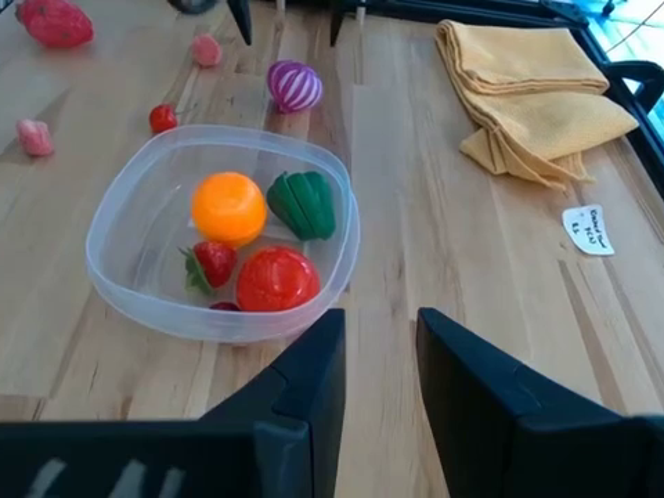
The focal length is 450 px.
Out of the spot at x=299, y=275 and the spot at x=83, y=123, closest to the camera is the spot at x=299, y=275.
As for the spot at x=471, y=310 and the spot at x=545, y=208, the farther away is the spot at x=545, y=208.
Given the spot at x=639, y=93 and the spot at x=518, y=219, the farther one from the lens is the spot at x=639, y=93.
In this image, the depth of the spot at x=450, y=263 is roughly 0.363 metres.
